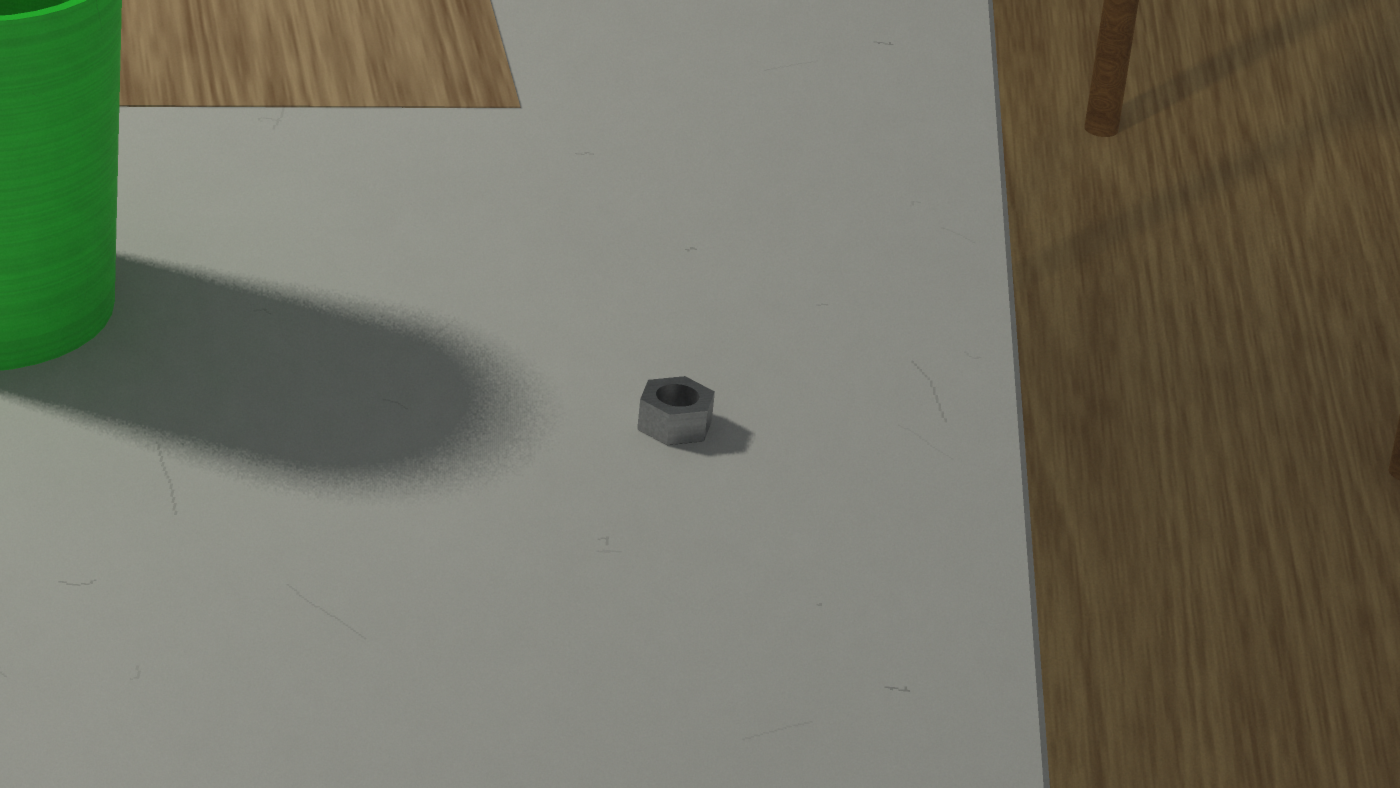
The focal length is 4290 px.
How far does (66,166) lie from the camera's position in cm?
117.8

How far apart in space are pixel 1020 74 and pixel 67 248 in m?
2.435

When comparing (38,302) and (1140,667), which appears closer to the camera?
(38,302)

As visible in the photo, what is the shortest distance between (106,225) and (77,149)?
35 millimetres

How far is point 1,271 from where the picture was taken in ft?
3.878

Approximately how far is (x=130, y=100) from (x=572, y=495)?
0.256 m

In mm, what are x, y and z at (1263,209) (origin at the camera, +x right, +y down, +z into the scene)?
(448, -147, 3406)

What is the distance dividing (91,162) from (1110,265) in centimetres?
217.2

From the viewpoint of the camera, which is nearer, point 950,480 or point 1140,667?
point 950,480

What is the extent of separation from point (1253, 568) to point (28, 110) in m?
1.883

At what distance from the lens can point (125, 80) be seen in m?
1.355

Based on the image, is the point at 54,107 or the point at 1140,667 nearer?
the point at 54,107

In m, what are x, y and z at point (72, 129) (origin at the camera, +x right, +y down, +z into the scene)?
(-0.172, -0.072, 1.174)

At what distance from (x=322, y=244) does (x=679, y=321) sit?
111mm

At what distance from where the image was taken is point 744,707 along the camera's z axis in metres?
1.090

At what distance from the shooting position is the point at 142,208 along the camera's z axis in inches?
50.63

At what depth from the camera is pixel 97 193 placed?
1.195 m

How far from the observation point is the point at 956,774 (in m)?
1.073

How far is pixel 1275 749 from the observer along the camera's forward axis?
276.2cm

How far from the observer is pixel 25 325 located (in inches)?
47.03

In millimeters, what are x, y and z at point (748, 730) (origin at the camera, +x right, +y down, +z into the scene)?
(12, 85, 1082)
